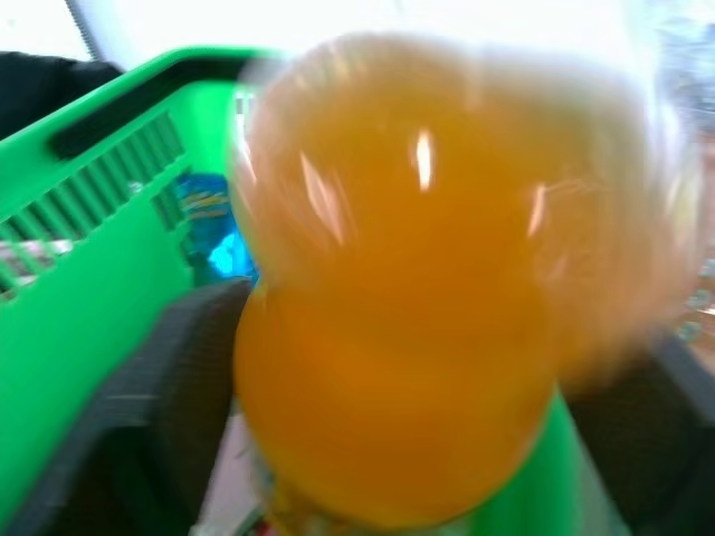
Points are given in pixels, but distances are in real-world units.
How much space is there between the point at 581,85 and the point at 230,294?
0.219ft

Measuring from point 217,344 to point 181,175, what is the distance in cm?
27.8

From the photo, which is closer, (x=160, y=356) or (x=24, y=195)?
(x=160, y=356)

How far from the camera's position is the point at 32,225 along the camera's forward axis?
0.741 ft

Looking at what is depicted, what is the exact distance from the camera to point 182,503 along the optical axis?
0.206ft

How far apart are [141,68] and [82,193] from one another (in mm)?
94

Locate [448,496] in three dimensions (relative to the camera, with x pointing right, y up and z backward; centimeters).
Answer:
(1.4, -3.7, -7.0)

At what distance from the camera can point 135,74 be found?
0.279m

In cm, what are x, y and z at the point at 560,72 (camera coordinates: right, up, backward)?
(3.1, 3.0, -6.6)

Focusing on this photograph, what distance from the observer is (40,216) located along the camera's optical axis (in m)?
0.230

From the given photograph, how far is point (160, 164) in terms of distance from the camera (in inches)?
11.95

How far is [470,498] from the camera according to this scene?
7.2 centimetres

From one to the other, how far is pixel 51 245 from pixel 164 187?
0.091 metres

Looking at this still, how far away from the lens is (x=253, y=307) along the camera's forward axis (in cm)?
7.4

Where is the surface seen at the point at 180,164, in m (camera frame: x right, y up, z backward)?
(-0.129, 0.076, -0.316)

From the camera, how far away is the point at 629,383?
69 mm

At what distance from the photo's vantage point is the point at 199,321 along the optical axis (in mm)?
69

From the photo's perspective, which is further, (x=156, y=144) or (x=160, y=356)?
(x=156, y=144)

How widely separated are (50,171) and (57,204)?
18 mm

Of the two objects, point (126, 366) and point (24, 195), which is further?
point (24, 195)

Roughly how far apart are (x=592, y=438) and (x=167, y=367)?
69 millimetres
